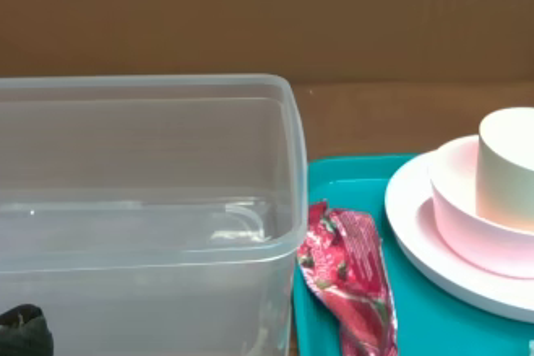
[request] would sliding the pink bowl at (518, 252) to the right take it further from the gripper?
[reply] yep
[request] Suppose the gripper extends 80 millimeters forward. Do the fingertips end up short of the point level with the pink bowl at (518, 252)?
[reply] yep
